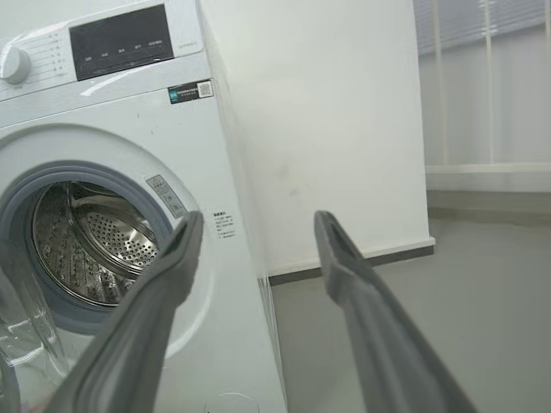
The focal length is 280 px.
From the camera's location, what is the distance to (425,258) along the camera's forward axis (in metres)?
1.182

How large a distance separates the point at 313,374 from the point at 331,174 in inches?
25.98

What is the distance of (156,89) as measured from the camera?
413 millimetres

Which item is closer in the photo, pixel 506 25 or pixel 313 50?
pixel 313 50

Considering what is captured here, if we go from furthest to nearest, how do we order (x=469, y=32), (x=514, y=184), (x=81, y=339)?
(x=514, y=184)
(x=469, y=32)
(x=81, y=339)

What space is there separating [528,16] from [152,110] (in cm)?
151.1

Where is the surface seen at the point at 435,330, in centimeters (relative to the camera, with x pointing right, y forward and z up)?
(44.9, 82.6, -35.0)

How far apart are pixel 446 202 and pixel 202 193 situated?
150.5 centimetres

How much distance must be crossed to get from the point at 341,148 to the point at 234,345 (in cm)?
77.3

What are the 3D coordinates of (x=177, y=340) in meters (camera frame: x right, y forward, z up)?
(-0.194, 0.541, -0.263)

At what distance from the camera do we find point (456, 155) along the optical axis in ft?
4.782

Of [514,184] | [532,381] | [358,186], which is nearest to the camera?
[532,381]

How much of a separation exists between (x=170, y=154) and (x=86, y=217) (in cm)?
58.4

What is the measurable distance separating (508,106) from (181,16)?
4.869 feet

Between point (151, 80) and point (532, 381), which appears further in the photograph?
point (532, 381)

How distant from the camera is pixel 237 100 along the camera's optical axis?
97.8 centimetres

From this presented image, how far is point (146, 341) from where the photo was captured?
0.067 meters

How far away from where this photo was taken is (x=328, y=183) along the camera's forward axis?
42.97 inches

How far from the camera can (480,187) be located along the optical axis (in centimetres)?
150.9

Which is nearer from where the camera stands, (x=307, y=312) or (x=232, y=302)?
(x=232, y=302)

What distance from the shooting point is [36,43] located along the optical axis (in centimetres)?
39.2

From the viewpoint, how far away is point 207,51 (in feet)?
1.347

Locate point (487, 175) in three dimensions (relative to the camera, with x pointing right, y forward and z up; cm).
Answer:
(104.7, 146.5, 15.3)
